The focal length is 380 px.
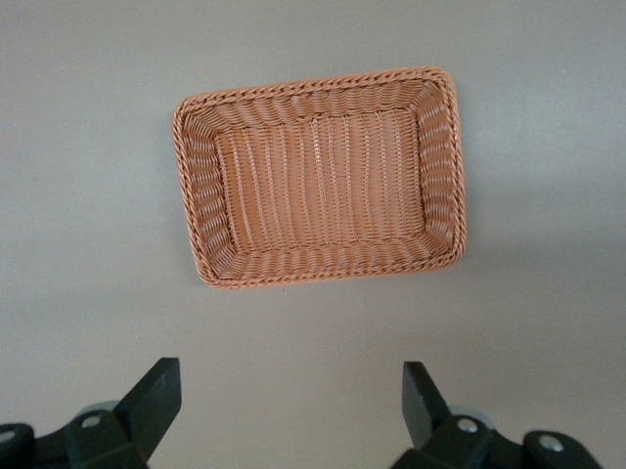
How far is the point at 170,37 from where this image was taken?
1.647 ft

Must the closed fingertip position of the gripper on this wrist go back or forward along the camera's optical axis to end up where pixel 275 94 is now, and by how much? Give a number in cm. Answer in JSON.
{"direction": "forward", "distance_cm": 28.7}

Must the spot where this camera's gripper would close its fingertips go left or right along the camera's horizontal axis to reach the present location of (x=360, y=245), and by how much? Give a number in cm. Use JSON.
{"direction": "right", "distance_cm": 7.2}

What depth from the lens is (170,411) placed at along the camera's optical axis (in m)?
0.142

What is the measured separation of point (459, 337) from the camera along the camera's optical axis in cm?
55.8

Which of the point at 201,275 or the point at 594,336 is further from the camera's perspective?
the point at 594,336

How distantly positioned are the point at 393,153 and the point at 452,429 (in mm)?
446

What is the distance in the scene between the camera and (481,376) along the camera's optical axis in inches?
22.29

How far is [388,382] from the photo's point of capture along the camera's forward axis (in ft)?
1.878

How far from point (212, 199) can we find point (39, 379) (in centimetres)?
40.8

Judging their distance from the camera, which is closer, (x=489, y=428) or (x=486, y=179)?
(x=489, y=428)

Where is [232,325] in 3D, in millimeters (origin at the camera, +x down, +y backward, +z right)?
(130, -565, -125)

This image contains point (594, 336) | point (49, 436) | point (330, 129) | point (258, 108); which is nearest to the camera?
point (49, 436)

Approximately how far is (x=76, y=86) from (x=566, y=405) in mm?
847

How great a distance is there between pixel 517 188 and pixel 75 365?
27.85 inches

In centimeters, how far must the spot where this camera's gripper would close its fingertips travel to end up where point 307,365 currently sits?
42.8

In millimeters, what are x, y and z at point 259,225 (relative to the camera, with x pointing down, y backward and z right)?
(-19, -536, -79)

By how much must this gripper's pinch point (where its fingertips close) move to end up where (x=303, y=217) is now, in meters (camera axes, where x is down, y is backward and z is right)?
(-0.092, -0.368, -0.007)

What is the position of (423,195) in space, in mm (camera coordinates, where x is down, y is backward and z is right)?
(-59, -517, 146)

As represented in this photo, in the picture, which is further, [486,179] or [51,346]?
[51,346]

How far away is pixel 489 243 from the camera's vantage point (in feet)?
1.754

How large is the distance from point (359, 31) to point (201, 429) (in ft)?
2.063

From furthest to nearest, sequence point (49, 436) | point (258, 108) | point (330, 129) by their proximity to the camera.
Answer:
point (330, 129), point (258, 108), point (49, 436)

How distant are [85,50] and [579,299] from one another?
77.4 centimetres

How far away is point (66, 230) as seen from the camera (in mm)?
549

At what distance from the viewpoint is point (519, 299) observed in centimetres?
54.6

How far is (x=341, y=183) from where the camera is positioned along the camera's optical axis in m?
0.522
